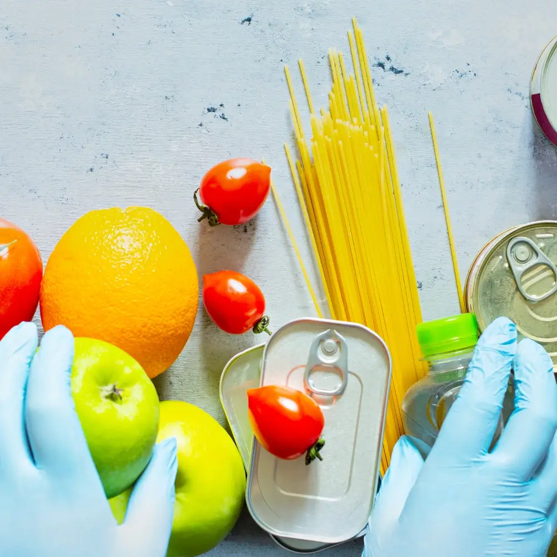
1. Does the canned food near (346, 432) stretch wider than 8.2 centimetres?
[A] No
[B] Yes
A
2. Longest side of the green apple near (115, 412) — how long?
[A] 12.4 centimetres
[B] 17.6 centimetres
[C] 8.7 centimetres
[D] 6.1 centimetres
D
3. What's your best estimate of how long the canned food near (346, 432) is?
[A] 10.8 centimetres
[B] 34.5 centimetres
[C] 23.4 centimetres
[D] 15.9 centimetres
A
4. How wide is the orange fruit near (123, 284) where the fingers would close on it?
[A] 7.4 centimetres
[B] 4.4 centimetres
A
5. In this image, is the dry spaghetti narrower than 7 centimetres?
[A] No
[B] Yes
B
